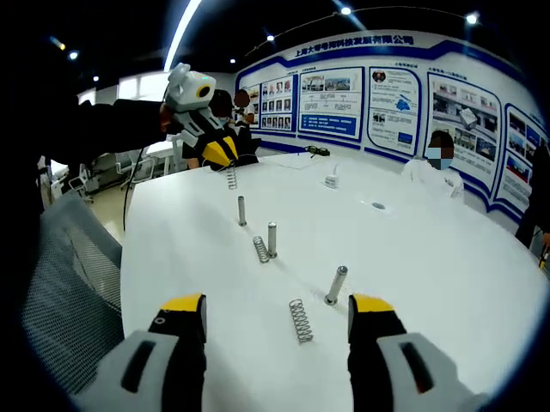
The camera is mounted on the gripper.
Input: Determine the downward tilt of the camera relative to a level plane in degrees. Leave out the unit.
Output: 26
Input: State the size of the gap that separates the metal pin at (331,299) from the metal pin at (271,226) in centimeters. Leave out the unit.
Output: 10.1
